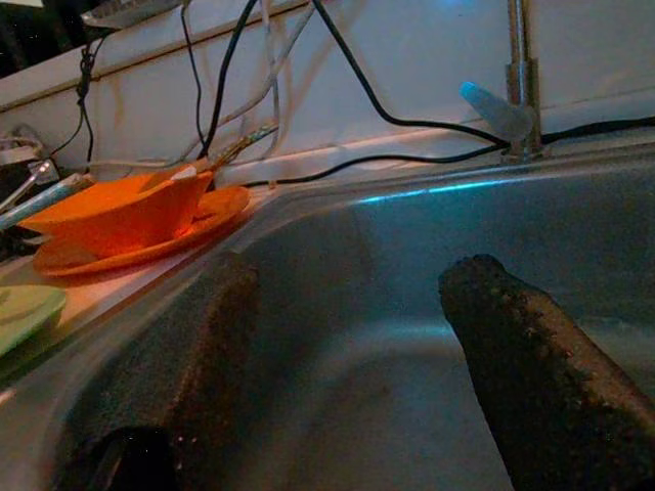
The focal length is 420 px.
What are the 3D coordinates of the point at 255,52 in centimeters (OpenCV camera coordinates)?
(-8.4, -21.6, 47.3)

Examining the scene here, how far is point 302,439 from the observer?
35.1cm

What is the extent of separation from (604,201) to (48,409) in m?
0.399

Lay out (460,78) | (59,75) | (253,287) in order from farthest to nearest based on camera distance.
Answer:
1. (59,75)
2. (460,78)
3. (253,287)

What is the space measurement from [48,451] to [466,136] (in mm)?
418

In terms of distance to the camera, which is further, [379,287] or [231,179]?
[231,179]

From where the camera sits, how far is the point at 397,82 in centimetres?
43.8

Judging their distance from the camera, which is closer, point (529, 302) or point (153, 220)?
point (529, 302)

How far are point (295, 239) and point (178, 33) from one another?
0.311 metres

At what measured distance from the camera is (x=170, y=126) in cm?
56.4

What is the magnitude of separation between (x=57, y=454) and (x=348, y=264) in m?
0.287

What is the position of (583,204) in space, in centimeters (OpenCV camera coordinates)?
(21.5, -2.9, 33.9)

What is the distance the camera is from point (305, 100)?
0.483 metres

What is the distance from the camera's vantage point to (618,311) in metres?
0.352

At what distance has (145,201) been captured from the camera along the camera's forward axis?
332 millimetres

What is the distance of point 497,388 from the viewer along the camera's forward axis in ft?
0.258

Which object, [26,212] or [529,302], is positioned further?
[26,212]

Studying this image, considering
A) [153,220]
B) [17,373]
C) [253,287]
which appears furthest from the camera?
[153,220]

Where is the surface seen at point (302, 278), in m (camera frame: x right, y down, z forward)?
(-0.024, 0.039, 0.398)

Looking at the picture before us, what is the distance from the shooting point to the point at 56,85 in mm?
616

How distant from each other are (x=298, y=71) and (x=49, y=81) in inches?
16.56

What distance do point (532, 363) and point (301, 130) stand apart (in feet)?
1.535

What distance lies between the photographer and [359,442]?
0.342 metres
